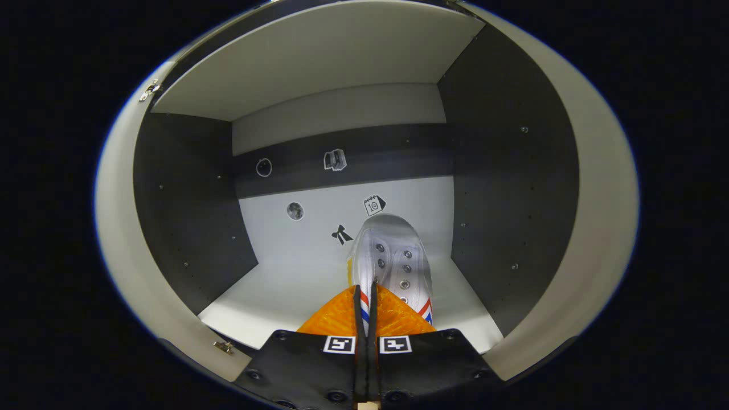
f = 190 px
Q: please estimate depth for the surface at <335, 201>
Use a full sentence.
A: From the lens, the surface at <335, 201> is about 14.1 inches away.
Q: Can you tell me which is farther away, the surface at <437, 194> or the white shoe seen at <393, 265>? Use a full sentence.
A: Between the white shoe seen at <393, 265> and the surface at <437, 194>, the one that lies farther from the camera is the surface at <437, 194>.
Q: what is distance of the surface at <434, 238> to the camera
Use a full sentence.
A: The camera's distance to the surface at <434, 238> comes out to 14.4 inches.
Q: What is the distance between the camera and the surface at <491, 181>? Use a full sentence.
A: The surface at <491, 181> appears at a camera distance of 7.6 inches.
Q: distance between the white shoe seen at <393, 265> and the surface at <437, 194>? Use a full sentence.
A: The real-world distance between the white shoe seen at <393, 265> and the surface at <437, 194> is approximately 9.3 inches.
Q: Depth order question: does the surface at <367, 341> come after the surface at <224, 225> going away from the camera? Reply YES or NO.
A: NO
Q: I want to know how far the surface at <366, 167> is from the camera. Use a full sentence.
A: The photo places the surface at <366, 167> at a depth of 13.2 inches.
Q: Estimate, in the real 3D scene, the distance from the surface at <335, 201> to the surface at <434, 238>. Use a full sentence.
A: Between the surface at <335, 201> and the surface at <434, 238>, the distance is 8.8 inches.
